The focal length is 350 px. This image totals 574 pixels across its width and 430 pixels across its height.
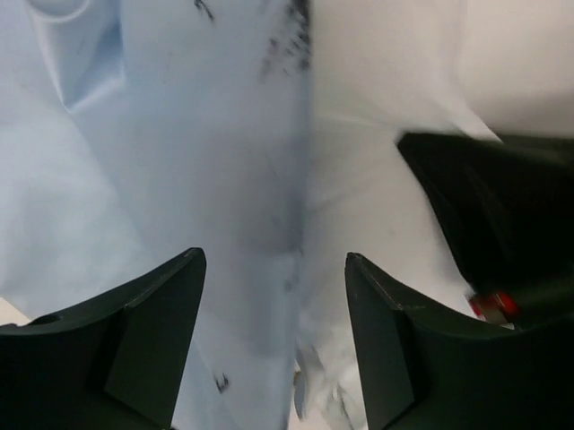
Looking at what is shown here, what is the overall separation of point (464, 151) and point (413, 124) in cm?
3.0

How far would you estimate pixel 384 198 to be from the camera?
18.8 cm

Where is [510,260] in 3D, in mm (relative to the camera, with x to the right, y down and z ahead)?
(92, 17, 144)

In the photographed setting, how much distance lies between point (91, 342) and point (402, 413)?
0.218 feet

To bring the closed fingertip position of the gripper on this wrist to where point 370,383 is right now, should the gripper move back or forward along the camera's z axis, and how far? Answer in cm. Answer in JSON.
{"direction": "back", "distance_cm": 4.4}

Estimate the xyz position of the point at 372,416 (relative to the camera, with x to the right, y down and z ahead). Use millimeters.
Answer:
(25, 59, 103)

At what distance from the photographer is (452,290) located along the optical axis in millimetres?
200

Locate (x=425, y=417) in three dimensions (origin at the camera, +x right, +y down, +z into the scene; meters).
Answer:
(0.028, 0.040, 0.070)

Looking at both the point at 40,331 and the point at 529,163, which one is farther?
the point at 529,163

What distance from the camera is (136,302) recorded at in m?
0.088

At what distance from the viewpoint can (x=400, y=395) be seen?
0.078 m

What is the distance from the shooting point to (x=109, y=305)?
0.278 ft

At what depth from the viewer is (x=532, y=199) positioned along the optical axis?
5.32 inches

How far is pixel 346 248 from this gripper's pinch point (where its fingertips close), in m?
0.063

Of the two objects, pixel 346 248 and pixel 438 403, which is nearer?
pixel 438 403

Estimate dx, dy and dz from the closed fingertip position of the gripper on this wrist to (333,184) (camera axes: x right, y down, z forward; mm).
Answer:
(30, -35, 36)

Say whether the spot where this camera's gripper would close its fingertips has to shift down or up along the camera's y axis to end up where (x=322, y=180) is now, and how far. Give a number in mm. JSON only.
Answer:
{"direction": "up", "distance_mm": 36}

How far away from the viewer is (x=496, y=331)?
0.067 m

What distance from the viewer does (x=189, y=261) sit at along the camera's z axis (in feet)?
0.420

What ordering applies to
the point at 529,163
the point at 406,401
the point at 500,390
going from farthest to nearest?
the point at 529,163 > the point at 406,401 > the point at 500,390

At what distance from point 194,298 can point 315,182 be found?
87 mm

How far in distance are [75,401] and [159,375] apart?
0.122 ft

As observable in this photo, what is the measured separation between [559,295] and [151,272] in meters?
0.141

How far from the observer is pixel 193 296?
13.5 cm

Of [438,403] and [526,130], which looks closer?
[438,403]

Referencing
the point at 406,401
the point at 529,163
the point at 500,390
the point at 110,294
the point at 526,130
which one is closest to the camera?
the point at 500,390

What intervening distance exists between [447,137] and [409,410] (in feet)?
0.407
